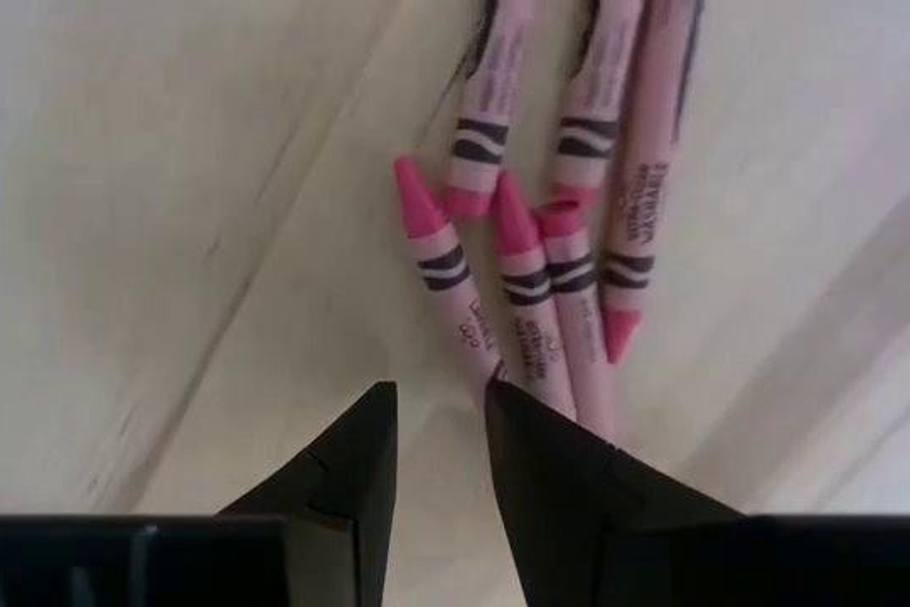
vertical distance from gripper axis to the slim magenta crayon at x=524, y=275 (end-effector frame)?

0.026 m up

The slim magenta crayon at x=524, y=275, relative to the gripper: left side or right side?

right

If the end effector wanted to touch the pink crayon at x=476, y=169, how should it shift along each of its own axes?

0.003 m to the right, 0.045 m up, 0.000 m forward

